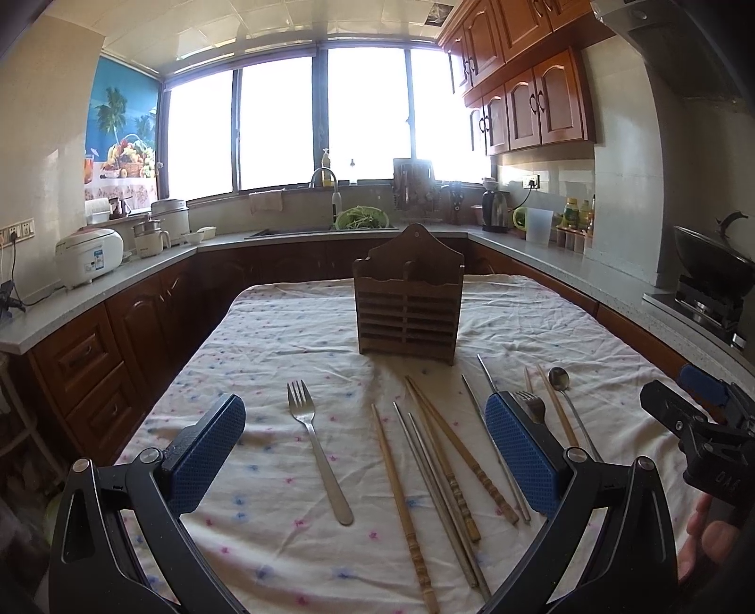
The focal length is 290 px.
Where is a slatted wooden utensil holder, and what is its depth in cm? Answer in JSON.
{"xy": [407, 282], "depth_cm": 37.9}
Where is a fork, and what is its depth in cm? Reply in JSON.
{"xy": [300, 399], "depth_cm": 33.3}
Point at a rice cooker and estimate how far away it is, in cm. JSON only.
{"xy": [171, 212], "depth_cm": 146.8}
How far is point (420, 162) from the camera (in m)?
1.672
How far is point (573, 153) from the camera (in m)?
0.963
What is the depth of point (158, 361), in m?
1.018
